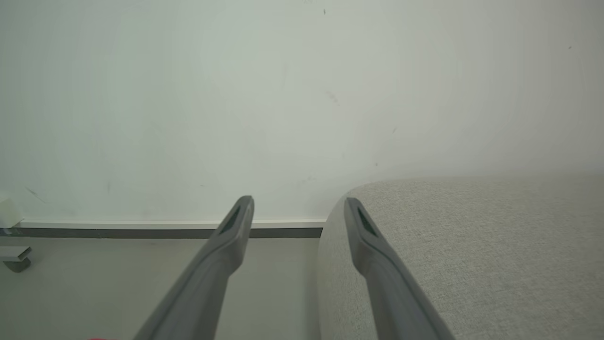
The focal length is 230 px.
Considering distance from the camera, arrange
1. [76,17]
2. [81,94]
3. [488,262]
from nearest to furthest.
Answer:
[488,262] → [76,17] → [81,94]

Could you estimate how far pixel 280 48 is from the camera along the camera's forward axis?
48.3cm

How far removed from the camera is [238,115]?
557 mm

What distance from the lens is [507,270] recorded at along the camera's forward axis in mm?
196

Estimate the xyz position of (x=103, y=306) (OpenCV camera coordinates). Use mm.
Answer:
(-495, 297, 551)

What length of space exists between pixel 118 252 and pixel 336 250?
0.75 m

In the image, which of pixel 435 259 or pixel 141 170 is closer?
pixel 435 259

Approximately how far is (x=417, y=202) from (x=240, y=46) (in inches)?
18.36

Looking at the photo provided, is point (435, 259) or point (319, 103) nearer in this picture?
point (435, 259)

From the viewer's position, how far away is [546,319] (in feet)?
0.51

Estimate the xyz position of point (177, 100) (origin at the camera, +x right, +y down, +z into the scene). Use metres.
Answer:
(-0.294, -0.210, 0.540)

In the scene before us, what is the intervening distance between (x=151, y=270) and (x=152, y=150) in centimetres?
34.2

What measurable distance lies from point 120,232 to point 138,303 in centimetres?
30.3

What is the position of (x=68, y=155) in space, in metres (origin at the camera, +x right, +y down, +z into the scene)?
(-0.647, -0.094, 0.611)

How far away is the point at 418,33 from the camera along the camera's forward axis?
1.528 ft

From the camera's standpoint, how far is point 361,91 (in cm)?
52.5

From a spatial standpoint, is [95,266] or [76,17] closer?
[76,17]

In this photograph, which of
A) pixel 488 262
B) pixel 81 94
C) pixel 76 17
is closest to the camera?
pixel 488 262

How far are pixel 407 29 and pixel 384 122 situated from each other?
19.5 cm

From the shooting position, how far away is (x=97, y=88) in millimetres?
524

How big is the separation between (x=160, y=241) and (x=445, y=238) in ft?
2.67

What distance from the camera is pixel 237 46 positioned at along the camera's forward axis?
1.583 ft

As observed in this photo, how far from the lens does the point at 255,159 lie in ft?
2.02
